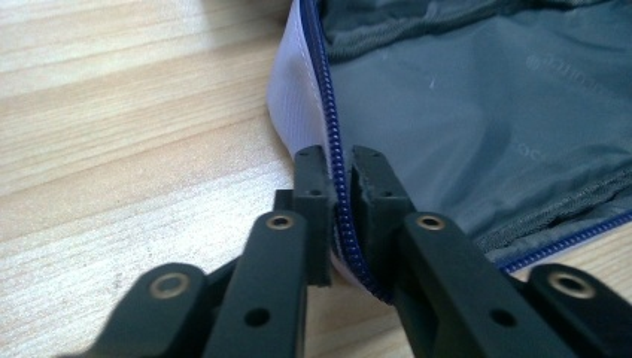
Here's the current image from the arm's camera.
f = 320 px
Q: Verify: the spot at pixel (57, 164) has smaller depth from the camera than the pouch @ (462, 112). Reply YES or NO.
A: YES
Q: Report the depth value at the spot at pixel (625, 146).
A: 14.0 cm
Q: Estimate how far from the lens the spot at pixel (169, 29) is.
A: 13.2 cm
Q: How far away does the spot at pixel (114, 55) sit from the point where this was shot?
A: 12.4 cm
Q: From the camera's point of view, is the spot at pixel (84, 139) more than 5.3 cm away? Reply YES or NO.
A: YES
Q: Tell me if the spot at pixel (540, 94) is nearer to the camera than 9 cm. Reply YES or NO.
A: NO
